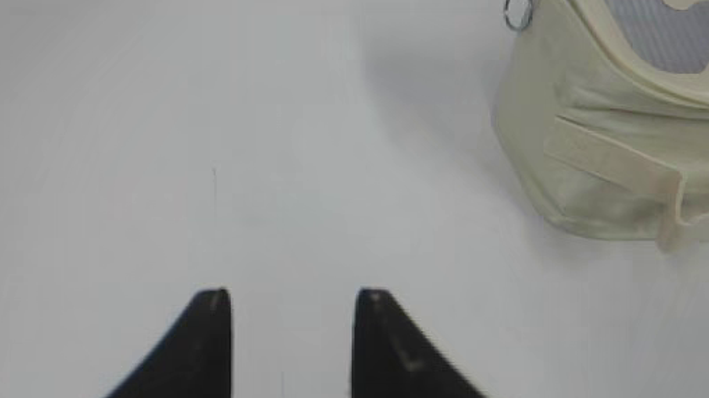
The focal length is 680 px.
**Question:** fingertips to the bag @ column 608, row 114, forward component along the approach axis only, in inches?
**Answer:** 11.8in

**Question:** What side-to-side motion aligns the claw with the bag, in inches?
**Answer:** right by 7.7in

